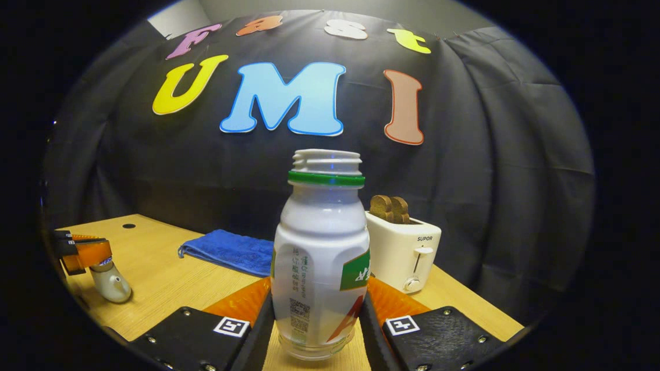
- Find the distance between the point at (x=316, y=212) and the camera. No need to be exact.
- 3 in
- Taking 20 in as the threshold, is the point at (x=400, y=263) beyond it from the camera? Answer yes or no.
- no
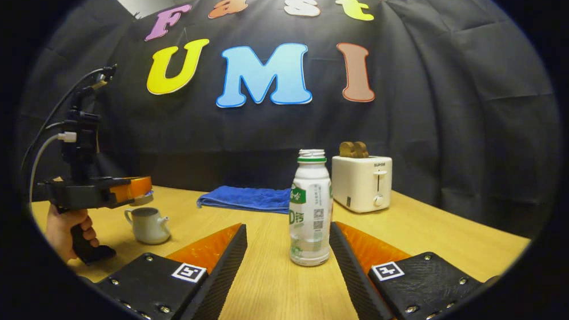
- Find the distance between the white toaster located at (x=362, y=183) and the camera. No need to be exact.
- 16 in
- Taking 42 in as the threshold, is the point at (x=401, y=125) beyond it from the camera? Answer yes or no.
- no
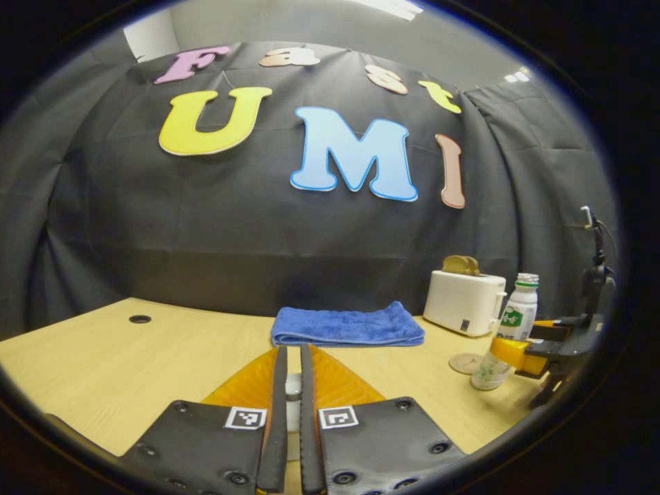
- Find the distance between the point at (x=435, y=190) and the camera. No need to be exact.
- 26 in
- Taking 4 in as the threshold, is the white teapot lid located at (x=293, y=394) beyond it from the camera? Answer yes or no.
- no
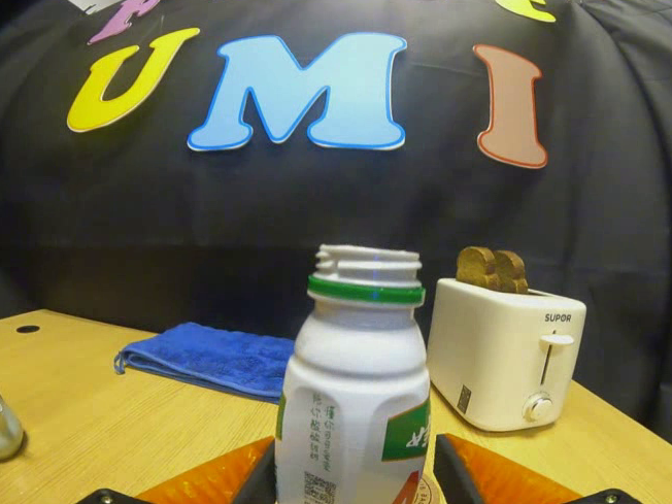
- Find the distance between the folded blue towel located at (x=207, y=356) and the camera. No need to be exact.
- 15 in
- Taking 40 in as the threshold, is the point at (x=111, y=337) beyond it from the camera? Answer yes or no.
- no
